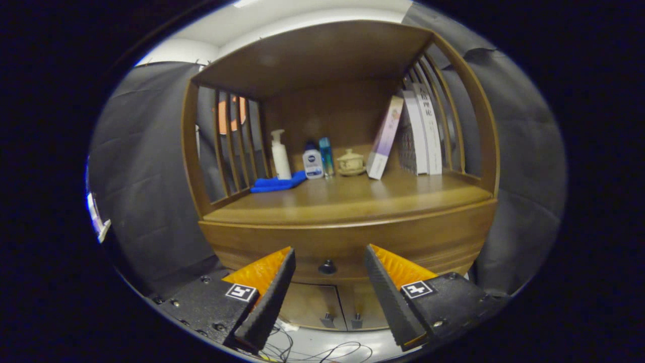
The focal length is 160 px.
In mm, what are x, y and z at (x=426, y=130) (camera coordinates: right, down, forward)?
(232, -143, 307)

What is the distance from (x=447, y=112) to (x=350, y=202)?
31.5 centimetres

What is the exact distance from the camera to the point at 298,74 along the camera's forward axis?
0.356 meters

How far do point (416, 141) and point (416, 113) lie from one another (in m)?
0.082

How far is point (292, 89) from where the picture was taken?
463 mm

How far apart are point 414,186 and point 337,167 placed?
0.971 ft

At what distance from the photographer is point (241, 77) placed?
0.942 feet

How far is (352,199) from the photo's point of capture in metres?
0.260

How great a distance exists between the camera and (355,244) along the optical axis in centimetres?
18.9

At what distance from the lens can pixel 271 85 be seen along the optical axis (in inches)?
15.66

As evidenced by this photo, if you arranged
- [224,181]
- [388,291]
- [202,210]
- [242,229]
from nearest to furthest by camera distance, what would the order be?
[388,291] → [242,229] → [202,210] → [224,181]

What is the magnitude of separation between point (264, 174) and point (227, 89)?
1.195 feet

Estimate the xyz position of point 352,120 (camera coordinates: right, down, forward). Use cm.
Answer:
(8.4, -23.4, 48.5)

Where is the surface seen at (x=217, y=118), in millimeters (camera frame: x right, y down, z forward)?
(-281, -193, 312)

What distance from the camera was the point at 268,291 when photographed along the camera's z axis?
70 millimetres

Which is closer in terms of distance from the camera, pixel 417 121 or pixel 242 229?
pixel 242 229

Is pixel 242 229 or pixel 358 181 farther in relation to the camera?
pixel 358 181

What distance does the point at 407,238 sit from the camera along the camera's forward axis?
17.6 cm

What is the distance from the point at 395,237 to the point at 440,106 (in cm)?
33.1

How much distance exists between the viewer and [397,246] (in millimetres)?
181

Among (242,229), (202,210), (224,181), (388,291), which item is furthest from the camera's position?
(224,181)

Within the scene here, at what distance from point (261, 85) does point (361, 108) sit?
33.3 cm

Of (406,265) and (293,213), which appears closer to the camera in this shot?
(406,265)
